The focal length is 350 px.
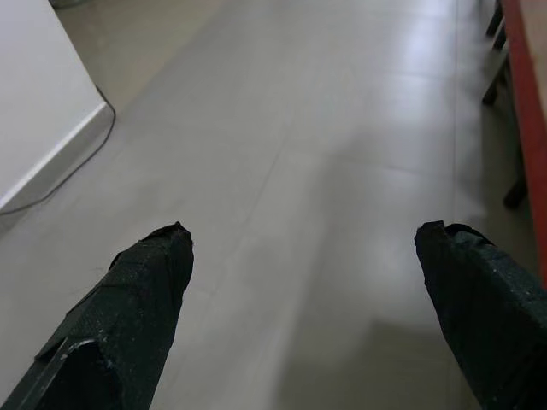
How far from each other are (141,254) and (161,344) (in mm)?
21

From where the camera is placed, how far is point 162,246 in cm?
8.4

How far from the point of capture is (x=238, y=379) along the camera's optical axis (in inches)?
32.09

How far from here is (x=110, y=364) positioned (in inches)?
2.41

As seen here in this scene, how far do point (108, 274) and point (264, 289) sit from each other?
0.88 meters

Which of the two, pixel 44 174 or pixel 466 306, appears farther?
pixel 44 174

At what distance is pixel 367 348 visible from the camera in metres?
0.83

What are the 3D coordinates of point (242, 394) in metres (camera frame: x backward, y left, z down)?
(-0.800, 0.073, 0.436)

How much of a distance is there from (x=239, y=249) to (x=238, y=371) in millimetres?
313

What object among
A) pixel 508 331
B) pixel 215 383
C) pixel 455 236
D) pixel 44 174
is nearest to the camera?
pixel 508 331

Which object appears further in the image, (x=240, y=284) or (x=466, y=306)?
(x=240, y=284)

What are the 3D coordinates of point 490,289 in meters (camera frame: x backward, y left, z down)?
(-0.070, -0.043, 0.017)

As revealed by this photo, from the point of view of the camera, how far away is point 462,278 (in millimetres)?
78

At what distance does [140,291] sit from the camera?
7.1cm

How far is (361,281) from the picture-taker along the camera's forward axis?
91.3cm

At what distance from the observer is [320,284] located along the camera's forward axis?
3.013 feet

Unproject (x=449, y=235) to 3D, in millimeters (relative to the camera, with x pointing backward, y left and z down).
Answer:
(-88, -44, 8)

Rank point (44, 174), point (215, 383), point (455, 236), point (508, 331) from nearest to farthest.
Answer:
point (508, 331)
point (455, 236)
point (215, 383)
point (44, 174)

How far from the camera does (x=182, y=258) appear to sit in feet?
0.31

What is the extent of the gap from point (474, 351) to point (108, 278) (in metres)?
0.08

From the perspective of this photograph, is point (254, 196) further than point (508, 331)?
Yes

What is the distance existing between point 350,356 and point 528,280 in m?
0.84
